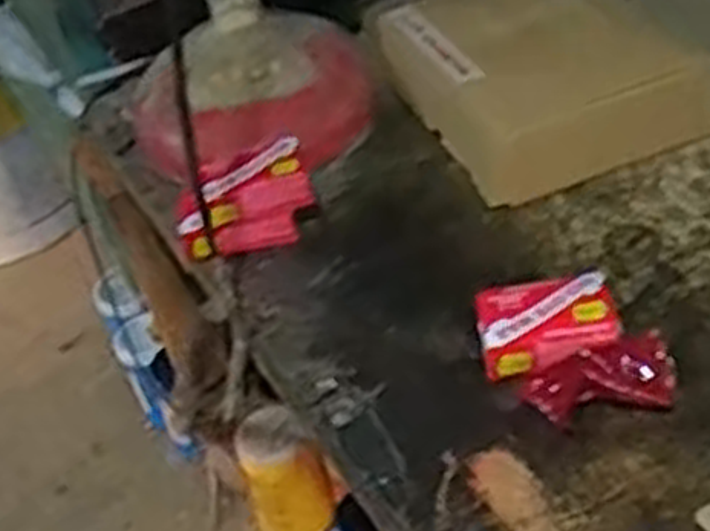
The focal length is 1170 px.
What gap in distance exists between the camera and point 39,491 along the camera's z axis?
5.070 feet

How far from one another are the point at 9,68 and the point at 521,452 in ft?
3.98

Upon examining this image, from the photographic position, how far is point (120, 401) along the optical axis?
163.1 centimetres

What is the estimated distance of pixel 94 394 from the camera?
5.526 ft

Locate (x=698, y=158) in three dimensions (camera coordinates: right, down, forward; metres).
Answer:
(0.290, -0.090, 0.964)

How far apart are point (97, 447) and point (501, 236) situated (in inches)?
32.55

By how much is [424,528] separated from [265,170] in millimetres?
355

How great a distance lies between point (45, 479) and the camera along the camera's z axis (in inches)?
62.37

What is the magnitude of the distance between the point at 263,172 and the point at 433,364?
23.1 centimetres

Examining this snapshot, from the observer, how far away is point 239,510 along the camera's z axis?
4.875ft

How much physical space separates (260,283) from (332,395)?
14.5cm

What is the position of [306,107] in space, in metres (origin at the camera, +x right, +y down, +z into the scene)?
(-0.043, -0.143, 1.064)

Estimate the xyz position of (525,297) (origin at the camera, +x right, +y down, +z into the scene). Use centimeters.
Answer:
(11.9, 2.2, 80.4)

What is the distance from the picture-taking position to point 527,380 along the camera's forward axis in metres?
0.77

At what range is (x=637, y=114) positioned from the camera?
100.4 centimetres

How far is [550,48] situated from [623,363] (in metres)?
0.38

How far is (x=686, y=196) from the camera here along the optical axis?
930 mm

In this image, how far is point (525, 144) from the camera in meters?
0.97

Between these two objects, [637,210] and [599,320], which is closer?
[599,320]
